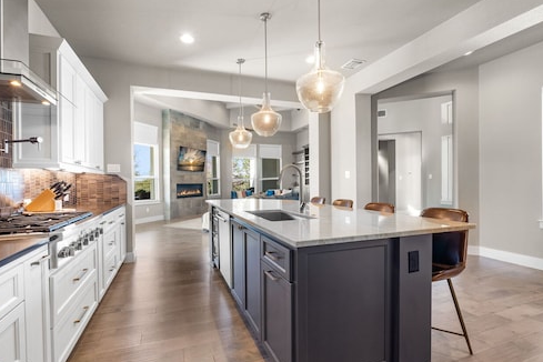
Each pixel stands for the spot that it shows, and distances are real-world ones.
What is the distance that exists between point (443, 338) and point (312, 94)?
209cm

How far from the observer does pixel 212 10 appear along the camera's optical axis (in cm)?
288

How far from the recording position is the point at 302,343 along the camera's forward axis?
135 centimetres

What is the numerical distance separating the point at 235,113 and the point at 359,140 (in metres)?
6.05

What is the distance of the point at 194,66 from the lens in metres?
4.20

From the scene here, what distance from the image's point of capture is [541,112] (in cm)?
379

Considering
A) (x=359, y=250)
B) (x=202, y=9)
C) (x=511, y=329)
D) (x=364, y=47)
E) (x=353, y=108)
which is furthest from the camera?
(x=353, y=108)

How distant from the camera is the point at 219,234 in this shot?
123 inches

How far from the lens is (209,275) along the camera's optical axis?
3322 mm

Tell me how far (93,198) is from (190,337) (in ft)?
8.38

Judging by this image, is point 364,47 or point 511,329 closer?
point 511,329

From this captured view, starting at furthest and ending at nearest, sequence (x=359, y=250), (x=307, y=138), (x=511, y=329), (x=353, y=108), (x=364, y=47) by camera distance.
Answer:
(x=307, y=138)
(x=353, y=108)
(x=364, y=47)
(x=511, y=329)
(x=359, y=250)

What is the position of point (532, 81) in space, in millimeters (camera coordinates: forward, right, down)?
(3870, 3316, -1268)

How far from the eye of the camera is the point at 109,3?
2.67m

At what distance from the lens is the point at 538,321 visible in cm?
238

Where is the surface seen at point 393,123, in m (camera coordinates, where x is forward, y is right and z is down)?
(7.32, 3.02, -1.42)

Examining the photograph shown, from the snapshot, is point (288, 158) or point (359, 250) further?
point (288, 158)

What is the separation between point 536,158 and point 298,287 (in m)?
4.17

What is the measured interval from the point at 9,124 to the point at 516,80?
5.72 m

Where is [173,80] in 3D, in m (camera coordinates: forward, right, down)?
(4.33, -1.53, -1.56)

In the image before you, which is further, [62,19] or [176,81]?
[176,81]

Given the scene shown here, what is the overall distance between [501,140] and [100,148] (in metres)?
5.49

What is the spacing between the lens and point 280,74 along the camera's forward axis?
482cm
